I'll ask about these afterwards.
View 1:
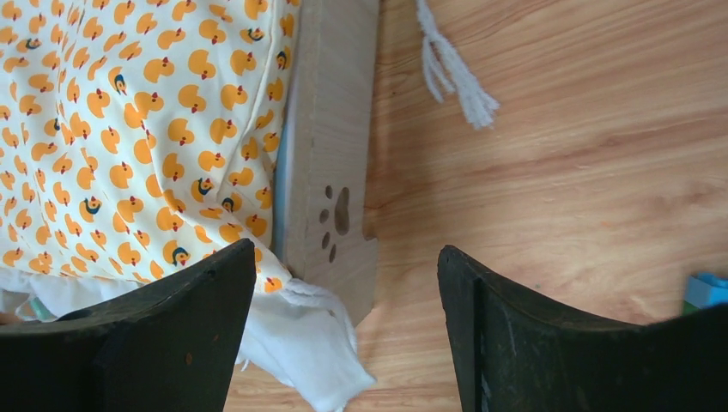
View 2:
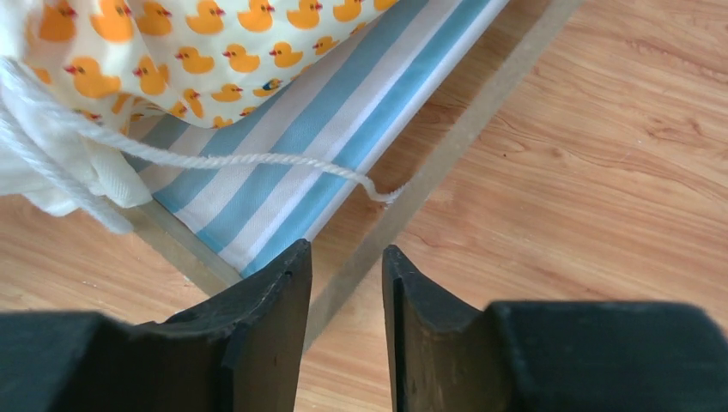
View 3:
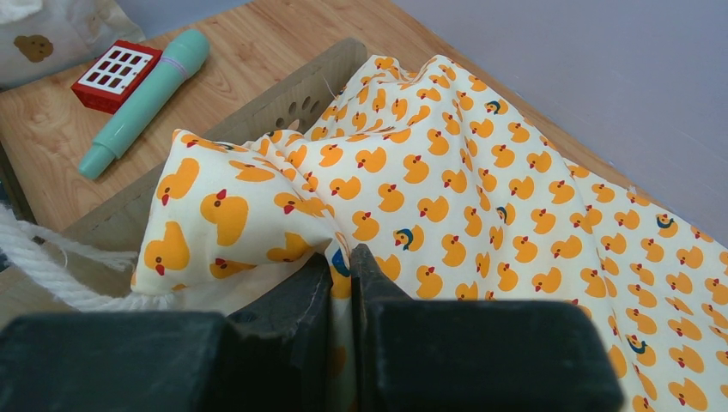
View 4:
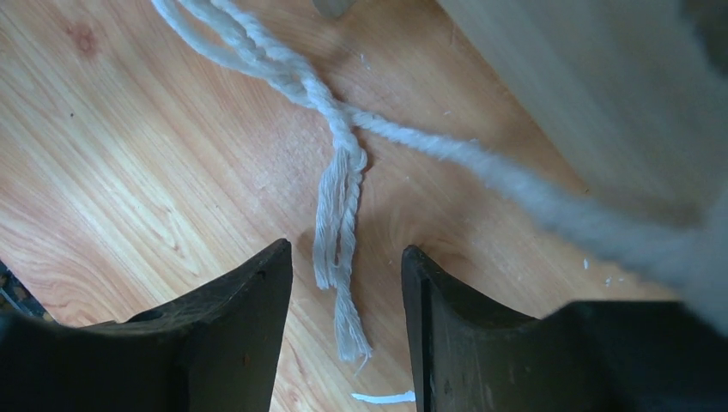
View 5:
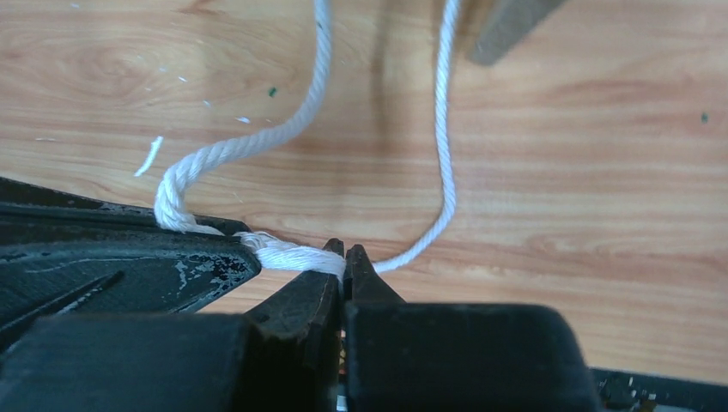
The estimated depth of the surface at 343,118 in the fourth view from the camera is 5.8 in.
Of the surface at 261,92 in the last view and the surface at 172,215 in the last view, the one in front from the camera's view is the surface at 172,215 in the last view.
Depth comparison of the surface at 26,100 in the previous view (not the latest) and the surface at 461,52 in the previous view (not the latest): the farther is the surface at 26,100 in the previous view (not the latest).
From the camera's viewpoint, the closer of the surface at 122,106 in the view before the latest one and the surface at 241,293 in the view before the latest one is the surface at 241,293 in the view before the latest one.
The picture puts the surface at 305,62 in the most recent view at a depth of 8.4 in.
